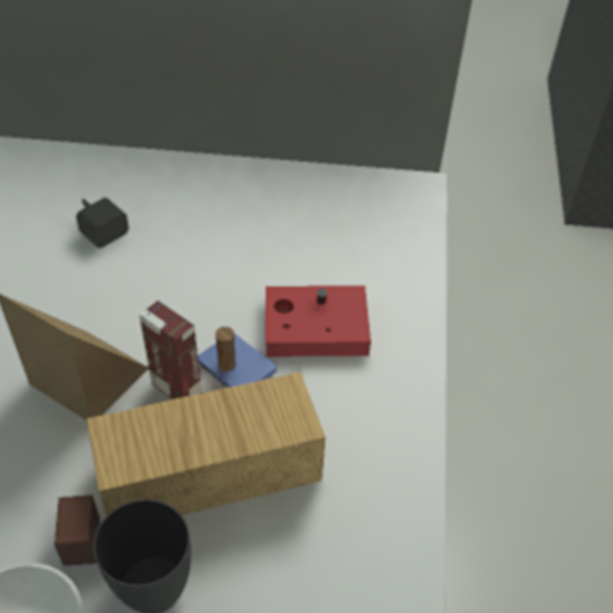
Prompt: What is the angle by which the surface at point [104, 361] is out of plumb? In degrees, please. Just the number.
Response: 0

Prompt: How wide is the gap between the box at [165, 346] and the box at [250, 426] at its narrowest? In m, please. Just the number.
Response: 0.04

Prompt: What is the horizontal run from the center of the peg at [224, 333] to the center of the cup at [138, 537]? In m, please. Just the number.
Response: 0.24

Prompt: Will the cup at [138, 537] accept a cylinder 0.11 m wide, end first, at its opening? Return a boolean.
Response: False

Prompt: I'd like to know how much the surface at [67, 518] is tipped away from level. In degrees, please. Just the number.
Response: 0

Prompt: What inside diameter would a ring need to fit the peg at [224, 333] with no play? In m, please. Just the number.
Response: 0.02

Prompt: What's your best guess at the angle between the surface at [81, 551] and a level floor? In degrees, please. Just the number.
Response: 89

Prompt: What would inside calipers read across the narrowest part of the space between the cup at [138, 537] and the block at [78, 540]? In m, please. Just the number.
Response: 0.02

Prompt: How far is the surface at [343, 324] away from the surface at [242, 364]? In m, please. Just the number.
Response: 0.11

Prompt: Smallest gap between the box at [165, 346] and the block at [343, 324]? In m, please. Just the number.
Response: 0.08

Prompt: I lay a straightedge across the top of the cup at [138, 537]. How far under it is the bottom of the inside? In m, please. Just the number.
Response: 0.08

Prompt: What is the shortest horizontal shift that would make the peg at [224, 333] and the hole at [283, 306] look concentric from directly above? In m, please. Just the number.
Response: 0.09

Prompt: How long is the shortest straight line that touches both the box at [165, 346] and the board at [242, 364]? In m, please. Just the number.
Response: 0.02

